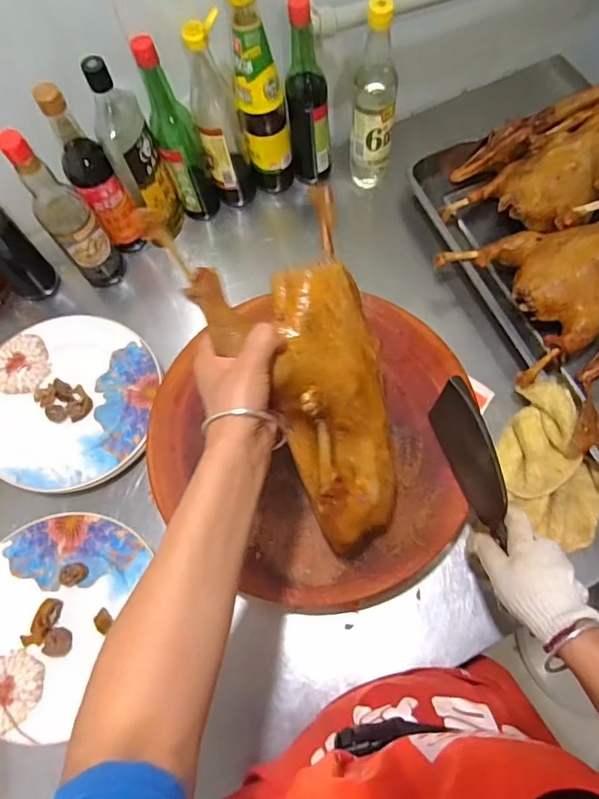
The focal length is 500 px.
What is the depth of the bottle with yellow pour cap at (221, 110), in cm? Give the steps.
Endpoints: (195, 20), (235, 207)
Physical size: about 27.5 cm
Size in pixels = sqrt((235 - 195)^2 + (207 - 20)^2) = 191 px
Depth = focal length * physical size / size in pixels = 500 * 27.5 / 191 = 72.0 cm
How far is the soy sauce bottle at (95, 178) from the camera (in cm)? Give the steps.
Endpoints: (40, 83), (134, 251)
Physical size: about 26.7 cm
Size in pixels = sqrt((134 - 40)^2 + (251 - 83)^2) = 193 px
Depth = focal length * physical size / size in pixels = 500 * 26.7 / 193 = 69.2 cm
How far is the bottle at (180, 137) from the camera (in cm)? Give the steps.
Endpoints: (137, 34), (207, 219)
Physical size: about 28.1 cm
Size in pixels = sqrt((207 - 137)^2 + (219 - 34)^2) = 198 px
Depth = focal length * physical size / size in pixels = 500 * 28.1 / 198 = 71.0 cm
